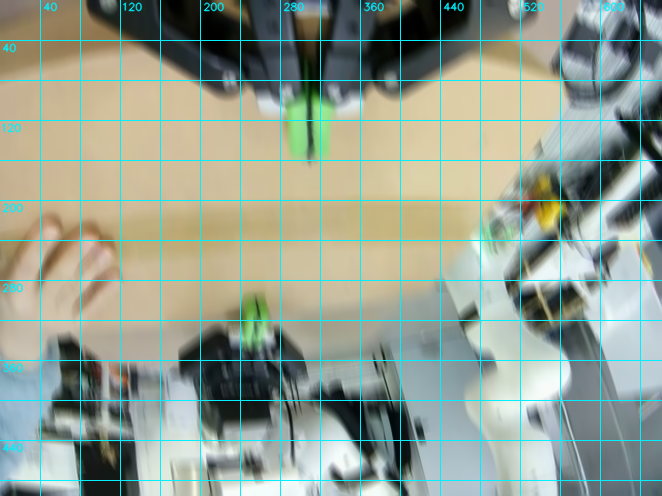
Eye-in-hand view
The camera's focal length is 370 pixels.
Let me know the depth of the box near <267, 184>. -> Around 18.6 cm.
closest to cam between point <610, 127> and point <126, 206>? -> Looks like point <126, 206>.
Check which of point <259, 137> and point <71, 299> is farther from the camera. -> Point <71, 299>.
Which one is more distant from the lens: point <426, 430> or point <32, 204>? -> Point <426, 430> is farther.
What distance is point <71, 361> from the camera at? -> It's roughly 217.8 cm from the lens.
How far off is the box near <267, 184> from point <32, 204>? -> Close to 13.2 cm.
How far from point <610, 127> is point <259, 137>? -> About 74.7 cm.
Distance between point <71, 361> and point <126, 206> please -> I get 286.7 cm.
